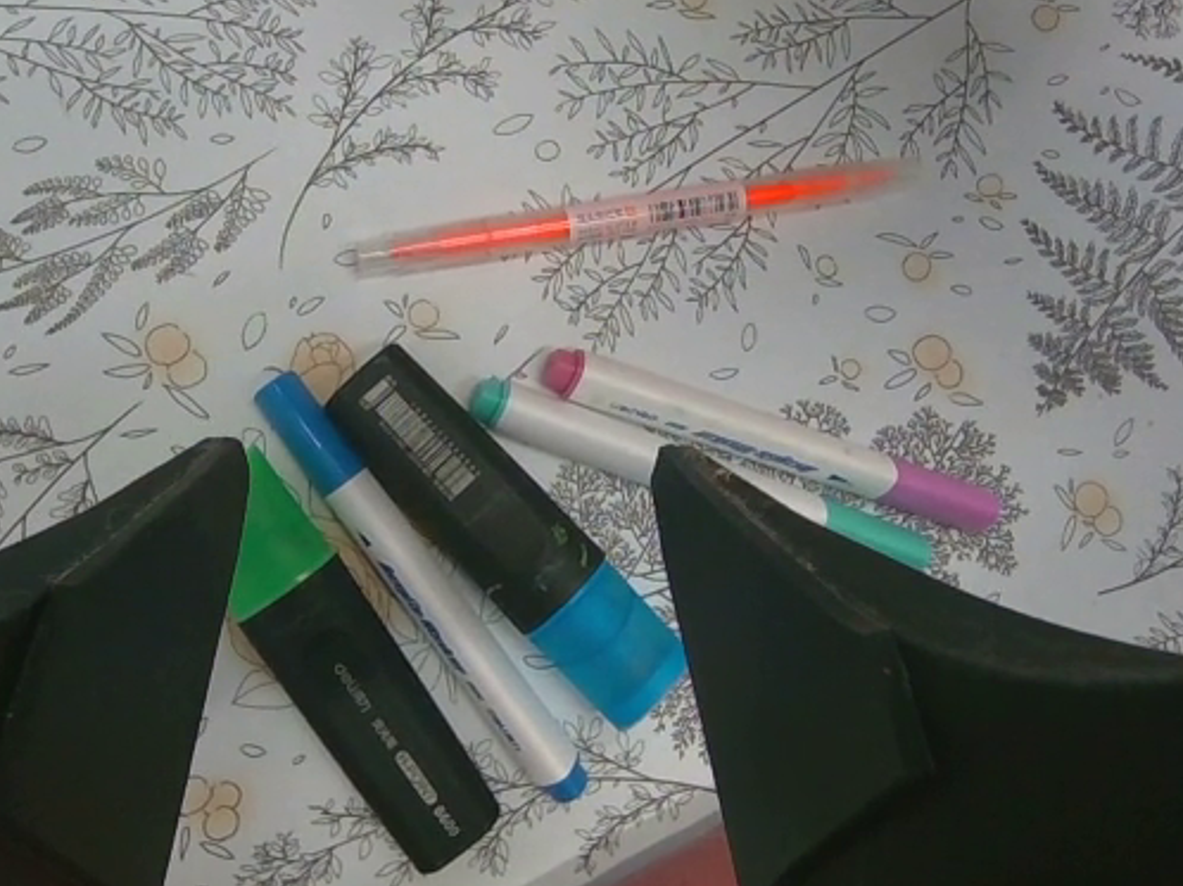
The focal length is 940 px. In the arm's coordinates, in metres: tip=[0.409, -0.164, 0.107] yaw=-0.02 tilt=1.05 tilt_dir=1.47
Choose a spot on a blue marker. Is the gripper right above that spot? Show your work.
Blue marker: pixel (405, 557)
Going straight down, the gripper lands at: (410, 478)
Gap right in the image ≈ -0.001 m
Gap up in the image ≈ -0.018 m
Image right, in the arm's axes = (cos(yaw), sin(yaw)) = (cos(-0.02), sin(-0.02)) = (1.000, -0.020)
Image up, in the arm's axes = (-sin(yaw), cos(yaw)) = (0.020, 1.000)
Move = gap right · image right + gap up · image up = -0.001 · (1.000, -0.020) + (-0.018) · (0.020, 1.000) = (-0.001, -0.018) m
Target = tip + move = (0.409, -0.164) + (-0.001, -0.018) = (0.408, -0.182) m
Distance to move = √((-0.001)² + (-0.018)²) = 0.018 m
Lined up (within 0.02 m)? 0.018 < 0.02, so yes
